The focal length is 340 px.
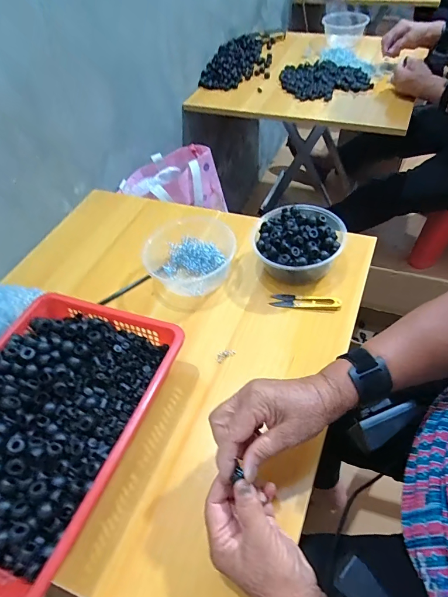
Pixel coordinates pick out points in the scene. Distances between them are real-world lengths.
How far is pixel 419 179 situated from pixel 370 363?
0.856m

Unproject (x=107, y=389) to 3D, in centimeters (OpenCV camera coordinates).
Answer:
(-13.8, 11.6, 41.3)

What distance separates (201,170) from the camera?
838 mm

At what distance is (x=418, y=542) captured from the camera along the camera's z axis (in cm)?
27.3

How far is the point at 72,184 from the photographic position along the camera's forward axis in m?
0.739

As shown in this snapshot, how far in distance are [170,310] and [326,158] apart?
1191mm

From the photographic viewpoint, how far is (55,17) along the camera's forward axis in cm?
66.8

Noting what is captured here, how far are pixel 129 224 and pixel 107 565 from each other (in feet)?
1.899

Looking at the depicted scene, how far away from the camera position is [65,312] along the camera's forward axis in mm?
486

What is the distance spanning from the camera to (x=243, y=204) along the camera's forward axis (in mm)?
1503

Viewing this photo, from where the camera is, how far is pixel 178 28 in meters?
0.968

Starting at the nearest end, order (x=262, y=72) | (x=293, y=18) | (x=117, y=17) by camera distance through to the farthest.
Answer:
(x=117, y=17) < (x=262, y=72) < (x=293, y=18)

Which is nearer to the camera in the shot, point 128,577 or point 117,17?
point 128,577

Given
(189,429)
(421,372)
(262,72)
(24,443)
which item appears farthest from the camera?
(262,72)

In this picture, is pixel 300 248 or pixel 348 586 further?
pixel 300 248

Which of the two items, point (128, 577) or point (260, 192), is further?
point (260, 192)

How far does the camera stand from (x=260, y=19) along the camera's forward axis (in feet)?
4.123

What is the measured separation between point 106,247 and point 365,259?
497mm

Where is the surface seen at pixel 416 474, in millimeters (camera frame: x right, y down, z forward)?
(205, 188, 309)

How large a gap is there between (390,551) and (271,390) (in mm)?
272

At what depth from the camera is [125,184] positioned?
0.853 metres

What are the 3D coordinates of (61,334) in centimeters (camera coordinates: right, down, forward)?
(-19.8, 5.1, 44.4)

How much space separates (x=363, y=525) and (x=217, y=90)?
117.8 centimetres
